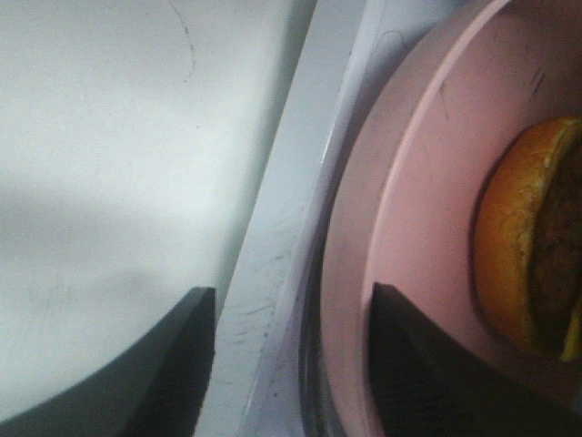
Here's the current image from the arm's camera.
Considering only the image's vertical axis, the way the burger lies from the pink plate seen at [496, 70] is down.
In the image, the sideways direction toward the pink plate seen at [496, 70] for the gripper is right.
To line up with the gripper, the burger must be moved to the left in this image.
